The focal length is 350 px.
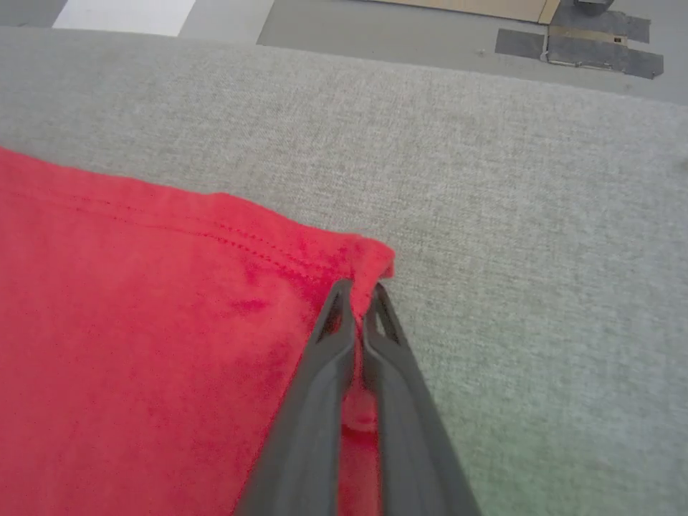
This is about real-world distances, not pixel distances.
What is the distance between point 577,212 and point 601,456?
0.255 feet

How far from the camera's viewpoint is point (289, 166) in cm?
13.9

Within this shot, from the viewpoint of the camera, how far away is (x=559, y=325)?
4.38 inches

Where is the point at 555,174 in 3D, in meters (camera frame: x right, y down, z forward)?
(0.077, -0.030, 0.126)

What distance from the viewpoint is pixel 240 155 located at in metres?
0.141

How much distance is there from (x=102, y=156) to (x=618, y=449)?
0.221m

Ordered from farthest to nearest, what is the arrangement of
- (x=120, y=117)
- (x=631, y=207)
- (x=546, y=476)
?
(x=120, y=117) > (x=631, y=207) > (x=546, y=476)

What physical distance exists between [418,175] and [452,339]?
0.061 meters

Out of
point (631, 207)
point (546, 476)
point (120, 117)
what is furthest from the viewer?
point (120, 117)

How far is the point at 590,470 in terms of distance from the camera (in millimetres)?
98

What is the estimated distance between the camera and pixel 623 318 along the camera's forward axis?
0.111m

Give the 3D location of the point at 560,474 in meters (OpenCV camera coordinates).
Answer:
(0.061, 0.061, 0.098)

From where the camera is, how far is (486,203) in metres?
0.127

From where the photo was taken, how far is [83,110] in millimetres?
162

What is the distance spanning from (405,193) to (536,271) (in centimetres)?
5.2

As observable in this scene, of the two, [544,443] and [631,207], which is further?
[631,207]

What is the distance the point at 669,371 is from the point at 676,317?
0.059ft

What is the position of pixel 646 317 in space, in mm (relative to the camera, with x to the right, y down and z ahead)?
(97, 19, 110)

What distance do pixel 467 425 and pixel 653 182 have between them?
0.357 feet

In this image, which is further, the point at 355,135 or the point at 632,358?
the point at 355,135

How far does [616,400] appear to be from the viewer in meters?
0.102

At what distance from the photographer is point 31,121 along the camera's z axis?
168 mm

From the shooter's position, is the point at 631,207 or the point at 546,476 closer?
the point at 546,476
